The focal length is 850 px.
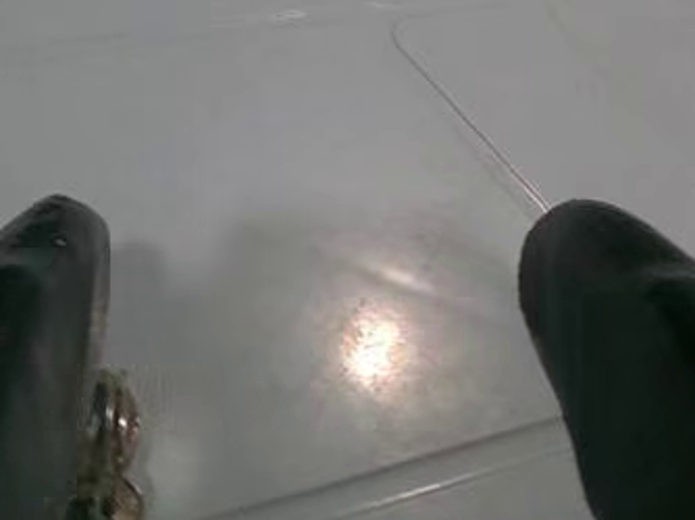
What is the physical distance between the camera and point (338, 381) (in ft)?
0.451

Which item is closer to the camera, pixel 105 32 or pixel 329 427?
pixel 329 427

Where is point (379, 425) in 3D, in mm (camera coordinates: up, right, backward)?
(-25, 4, -134)

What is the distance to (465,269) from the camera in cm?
15.8

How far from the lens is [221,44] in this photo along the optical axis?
185mm

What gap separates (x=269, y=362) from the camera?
13.7cm

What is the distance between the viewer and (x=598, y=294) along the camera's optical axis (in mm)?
86

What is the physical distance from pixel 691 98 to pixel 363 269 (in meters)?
0.101

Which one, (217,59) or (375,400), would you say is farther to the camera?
(217,59)

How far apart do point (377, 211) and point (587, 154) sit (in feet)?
0.170

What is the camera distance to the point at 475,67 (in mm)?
197

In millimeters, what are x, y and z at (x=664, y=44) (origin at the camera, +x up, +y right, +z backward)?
(53, 77, -219)

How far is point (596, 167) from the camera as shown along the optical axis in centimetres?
18.3

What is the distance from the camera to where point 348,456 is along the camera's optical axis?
0.426 feet

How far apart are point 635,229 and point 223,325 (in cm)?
6.9

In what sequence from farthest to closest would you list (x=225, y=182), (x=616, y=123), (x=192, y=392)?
(x=616, y=123)
(x=225, y=182)
(x=192, y=392)

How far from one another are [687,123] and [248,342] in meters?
0.118

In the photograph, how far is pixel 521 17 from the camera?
214 mm

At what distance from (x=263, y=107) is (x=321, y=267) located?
0.042m

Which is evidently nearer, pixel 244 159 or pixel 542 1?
pixel 244 159

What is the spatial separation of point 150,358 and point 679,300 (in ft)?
0.263

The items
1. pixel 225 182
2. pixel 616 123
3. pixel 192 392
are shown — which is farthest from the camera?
pixel 616 123

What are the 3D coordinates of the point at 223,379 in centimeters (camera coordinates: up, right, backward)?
(-1.8, -1.9, -13.3)
